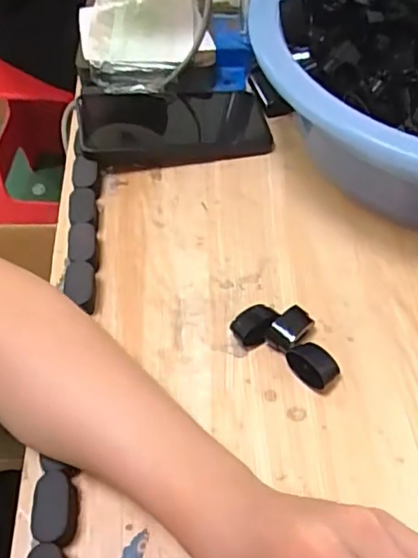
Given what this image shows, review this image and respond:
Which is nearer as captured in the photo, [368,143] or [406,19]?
[368,143]

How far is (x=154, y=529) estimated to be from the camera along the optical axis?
0.299m

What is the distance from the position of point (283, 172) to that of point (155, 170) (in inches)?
4.33

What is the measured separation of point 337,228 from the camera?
1.451 ft

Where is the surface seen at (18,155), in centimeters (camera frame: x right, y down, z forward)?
(-47.1, -30.4, 145.6)

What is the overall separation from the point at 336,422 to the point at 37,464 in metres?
0.181

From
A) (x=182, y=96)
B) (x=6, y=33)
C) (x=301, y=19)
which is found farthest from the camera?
(x=6, y=33)

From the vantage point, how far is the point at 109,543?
0.972 ft

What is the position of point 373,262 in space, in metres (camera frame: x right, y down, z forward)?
(0.127, -0.013, 0.419)

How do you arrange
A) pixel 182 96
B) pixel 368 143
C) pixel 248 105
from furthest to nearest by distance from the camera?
1. pixel 248 105
2. pixel 182 96
3. pixel 368 143

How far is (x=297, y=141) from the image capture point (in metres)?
0.510

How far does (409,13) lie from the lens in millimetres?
485

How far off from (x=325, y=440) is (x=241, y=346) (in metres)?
0.084

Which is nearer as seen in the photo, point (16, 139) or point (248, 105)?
point (248, 105)

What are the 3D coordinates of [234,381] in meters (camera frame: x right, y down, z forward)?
(0.017, 0.067, 0.355)

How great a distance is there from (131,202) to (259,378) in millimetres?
192

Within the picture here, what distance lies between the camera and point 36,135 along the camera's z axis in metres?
1.380

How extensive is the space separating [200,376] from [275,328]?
0.060 metres

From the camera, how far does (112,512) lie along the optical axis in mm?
307

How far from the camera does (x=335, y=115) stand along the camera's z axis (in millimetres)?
348

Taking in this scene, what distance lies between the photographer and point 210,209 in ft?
1.518

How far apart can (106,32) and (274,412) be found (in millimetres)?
395

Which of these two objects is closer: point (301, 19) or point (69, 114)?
point (301, 19)
